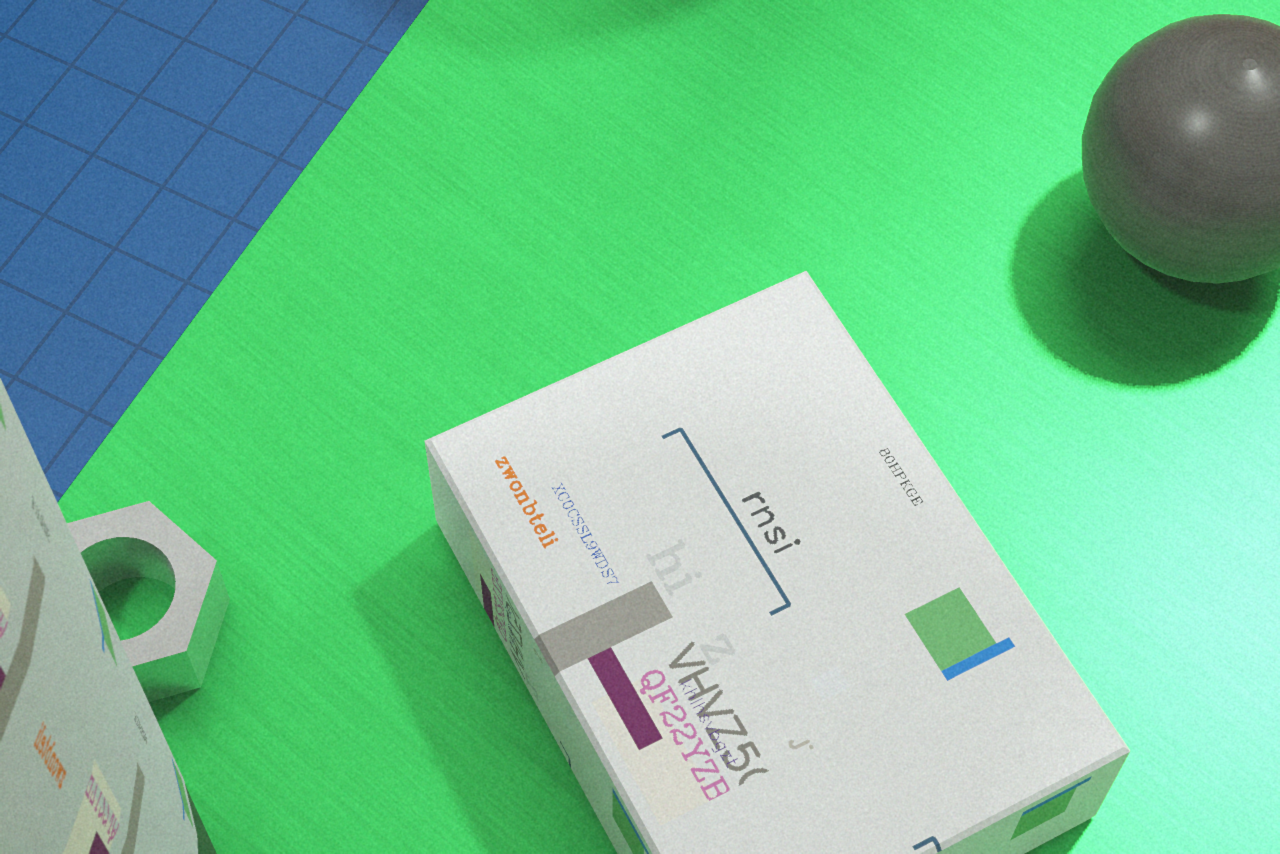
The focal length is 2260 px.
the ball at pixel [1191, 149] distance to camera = 34.3 cm
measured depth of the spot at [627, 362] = 33.5 cm
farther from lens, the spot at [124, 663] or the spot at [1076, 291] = The spot at [1076, 291]
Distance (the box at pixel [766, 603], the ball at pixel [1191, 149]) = 9.8 cm
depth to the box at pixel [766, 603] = 31.6 cm
